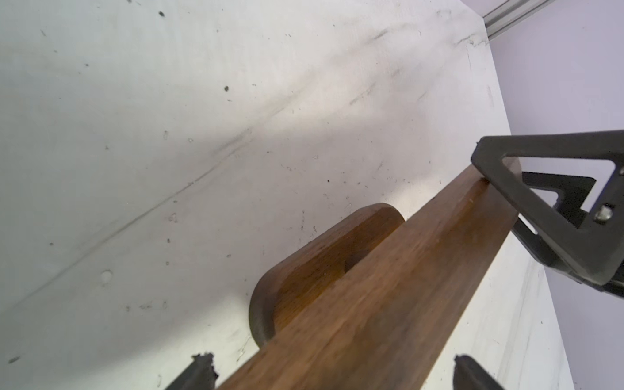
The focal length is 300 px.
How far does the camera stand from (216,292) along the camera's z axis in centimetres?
15.0

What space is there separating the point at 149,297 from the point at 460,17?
1.627 ft

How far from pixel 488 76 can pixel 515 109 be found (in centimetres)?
11.0

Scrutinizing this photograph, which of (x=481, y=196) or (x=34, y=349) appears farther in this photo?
(x=481, y=196)

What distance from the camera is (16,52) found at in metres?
0.127

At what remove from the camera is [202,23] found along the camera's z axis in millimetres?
176

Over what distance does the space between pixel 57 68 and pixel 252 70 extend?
0.091 meters

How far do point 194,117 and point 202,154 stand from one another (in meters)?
0.019

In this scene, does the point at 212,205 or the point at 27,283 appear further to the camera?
the point at 212,205

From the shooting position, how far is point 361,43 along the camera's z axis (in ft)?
0.865

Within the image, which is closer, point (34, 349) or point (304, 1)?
point (34, 349)

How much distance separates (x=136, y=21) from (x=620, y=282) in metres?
0.260

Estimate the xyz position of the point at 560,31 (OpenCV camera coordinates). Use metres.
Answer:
(0.401, -0.246, 0.453)

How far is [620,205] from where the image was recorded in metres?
0.114

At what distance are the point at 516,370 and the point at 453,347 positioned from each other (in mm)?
137

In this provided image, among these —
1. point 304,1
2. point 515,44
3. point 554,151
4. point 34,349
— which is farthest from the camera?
point 515,44

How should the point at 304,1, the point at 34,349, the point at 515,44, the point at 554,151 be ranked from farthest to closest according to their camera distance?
the point at 515,44 → the point at 304,1 → the point at 554,151 → the point at 34,349

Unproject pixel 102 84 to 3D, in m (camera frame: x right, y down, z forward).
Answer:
(-0.091, -0.045, 0.142)

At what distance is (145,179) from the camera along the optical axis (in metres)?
0.143

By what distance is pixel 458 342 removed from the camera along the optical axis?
0.851 ft

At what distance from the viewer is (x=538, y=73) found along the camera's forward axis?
48.0 centimetres

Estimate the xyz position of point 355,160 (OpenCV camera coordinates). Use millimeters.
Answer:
(34, -24, 227)

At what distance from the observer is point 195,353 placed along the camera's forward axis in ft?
0.455
